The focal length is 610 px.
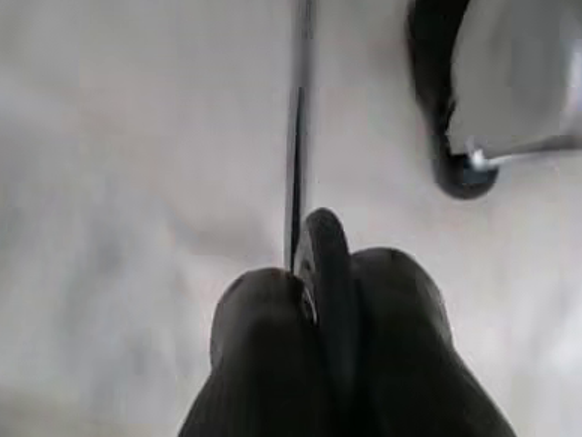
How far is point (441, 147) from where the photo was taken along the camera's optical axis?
0.595 meters

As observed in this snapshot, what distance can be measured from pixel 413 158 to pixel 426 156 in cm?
1.3

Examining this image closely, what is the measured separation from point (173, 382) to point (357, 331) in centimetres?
66.5

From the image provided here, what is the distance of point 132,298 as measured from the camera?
675mm

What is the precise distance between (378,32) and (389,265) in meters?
0.543

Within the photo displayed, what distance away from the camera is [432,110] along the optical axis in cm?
59.2

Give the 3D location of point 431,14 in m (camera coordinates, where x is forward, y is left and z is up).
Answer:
(0.575, -0.130, 0.189)

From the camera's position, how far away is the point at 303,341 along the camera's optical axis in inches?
2.70

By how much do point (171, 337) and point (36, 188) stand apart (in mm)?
223

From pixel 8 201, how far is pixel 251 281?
670mm

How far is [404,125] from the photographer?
1.972 feet

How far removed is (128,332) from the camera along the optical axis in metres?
0.687

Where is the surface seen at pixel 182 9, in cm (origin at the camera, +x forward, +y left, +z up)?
(60.5, 10.7, 20.5)

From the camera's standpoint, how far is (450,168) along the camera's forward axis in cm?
59.1

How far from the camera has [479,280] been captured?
0.627m

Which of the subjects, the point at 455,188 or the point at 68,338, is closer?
the point at 455,188

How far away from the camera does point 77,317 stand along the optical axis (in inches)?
27.41

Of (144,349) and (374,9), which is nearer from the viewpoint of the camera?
(374,9)

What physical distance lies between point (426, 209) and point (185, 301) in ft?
0.911

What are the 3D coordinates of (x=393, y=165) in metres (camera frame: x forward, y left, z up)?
(0.610, -0.102, 0.052)
